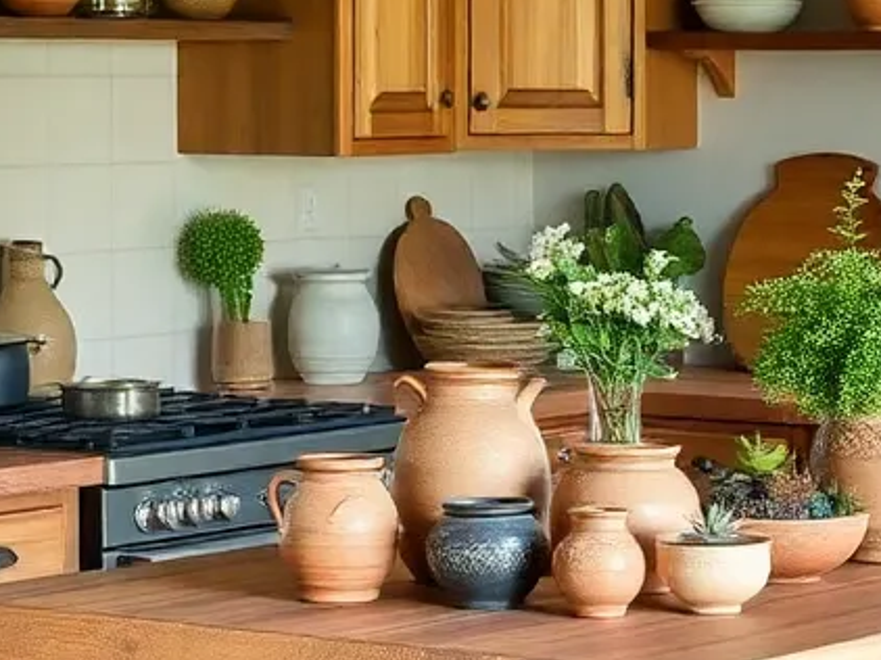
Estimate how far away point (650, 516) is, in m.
3.746
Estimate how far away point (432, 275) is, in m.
7.309
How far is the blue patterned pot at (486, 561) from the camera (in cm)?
369.1
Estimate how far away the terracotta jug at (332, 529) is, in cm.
370.1
